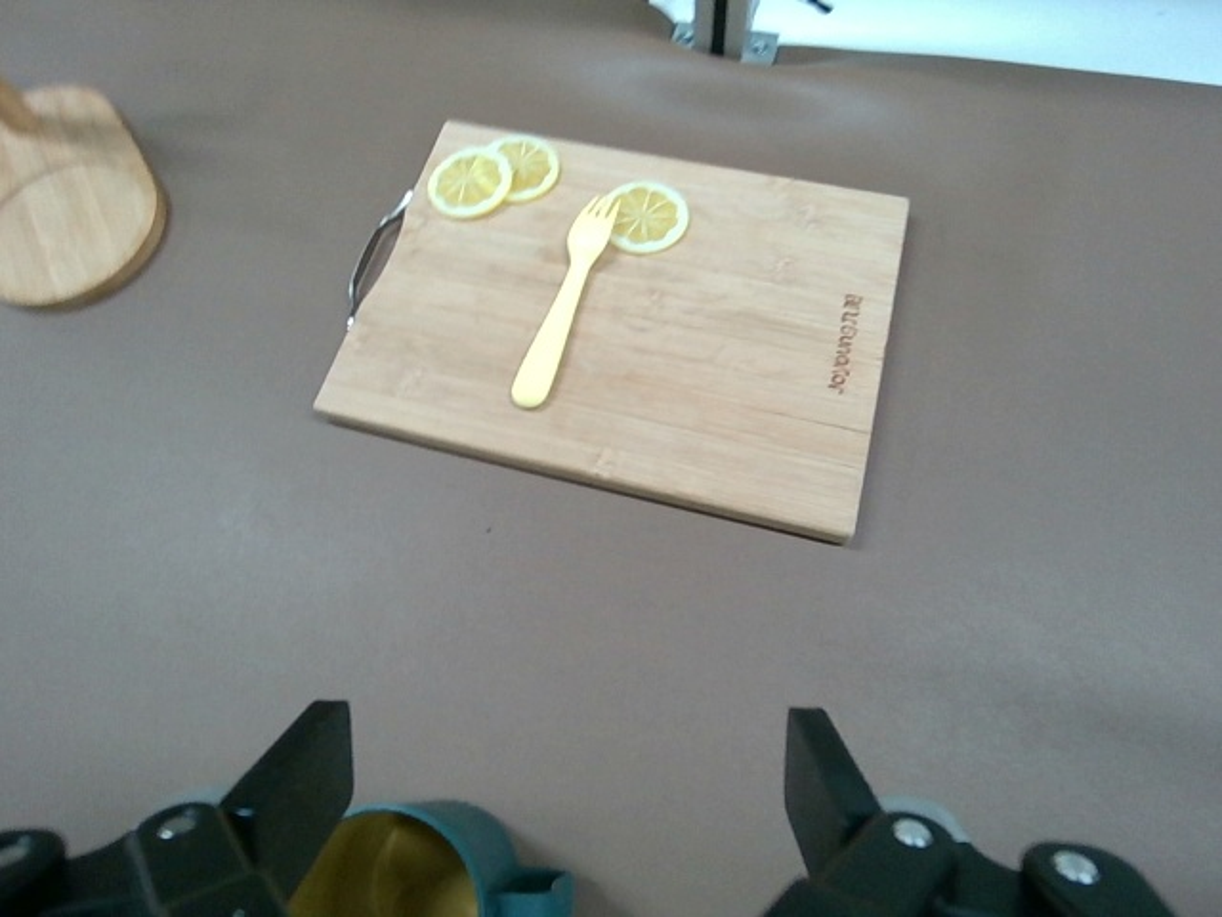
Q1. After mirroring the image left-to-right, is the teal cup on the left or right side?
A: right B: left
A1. A

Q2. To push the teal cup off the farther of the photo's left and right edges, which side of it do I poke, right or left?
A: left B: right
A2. A

